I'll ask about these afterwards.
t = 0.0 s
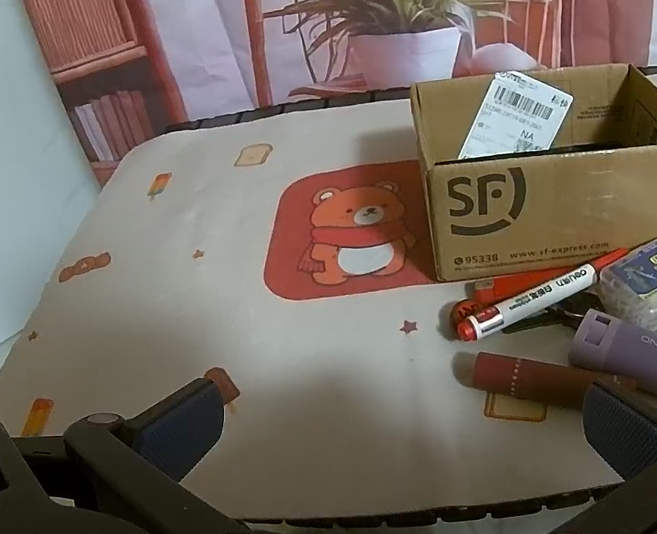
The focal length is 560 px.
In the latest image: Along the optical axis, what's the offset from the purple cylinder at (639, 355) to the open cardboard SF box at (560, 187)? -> 4.8 cm.
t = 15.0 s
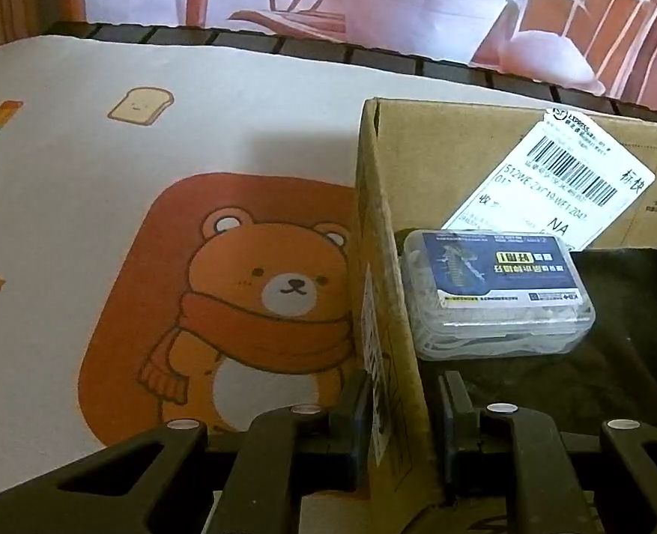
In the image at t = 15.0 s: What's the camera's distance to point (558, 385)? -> 22.7 cm.
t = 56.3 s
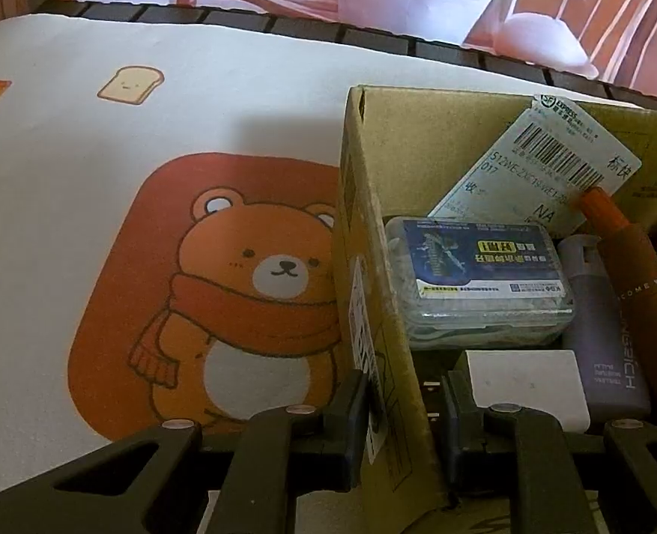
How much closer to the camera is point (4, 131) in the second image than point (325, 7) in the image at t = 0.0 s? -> 28.7 cm.
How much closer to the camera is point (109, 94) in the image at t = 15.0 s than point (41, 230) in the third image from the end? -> 82.4 cm.
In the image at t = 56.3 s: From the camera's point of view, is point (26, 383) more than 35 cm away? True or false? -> False.
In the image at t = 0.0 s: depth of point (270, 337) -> 41.2 cm.
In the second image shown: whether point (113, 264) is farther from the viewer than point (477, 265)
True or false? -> True.
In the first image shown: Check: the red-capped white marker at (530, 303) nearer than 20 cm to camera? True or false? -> False.
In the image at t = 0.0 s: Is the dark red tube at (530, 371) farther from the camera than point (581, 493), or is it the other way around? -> The dark red tube at (530, 371).
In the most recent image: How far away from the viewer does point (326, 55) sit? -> 39.9 cm.
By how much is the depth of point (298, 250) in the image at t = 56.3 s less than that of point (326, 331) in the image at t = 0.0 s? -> 12.7 cm.
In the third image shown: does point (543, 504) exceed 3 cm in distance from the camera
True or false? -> True.
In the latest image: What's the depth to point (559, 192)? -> 23.3 cm.
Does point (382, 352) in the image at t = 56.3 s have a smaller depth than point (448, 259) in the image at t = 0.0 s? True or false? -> True.
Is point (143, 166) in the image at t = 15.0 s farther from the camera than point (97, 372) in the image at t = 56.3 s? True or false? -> True.
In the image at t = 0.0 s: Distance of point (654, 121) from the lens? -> 38.6 cm.
